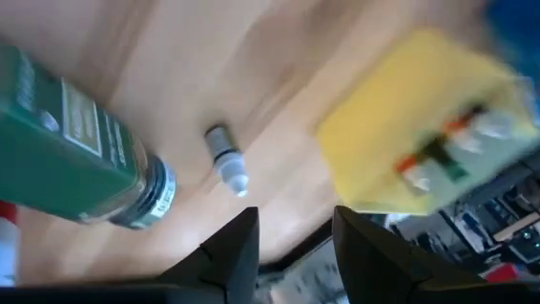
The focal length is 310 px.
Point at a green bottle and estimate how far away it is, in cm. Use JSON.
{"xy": [59, 159], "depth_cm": 12.3}
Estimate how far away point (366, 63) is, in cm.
21.5
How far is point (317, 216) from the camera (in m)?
0.394
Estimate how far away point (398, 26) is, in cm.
20.1
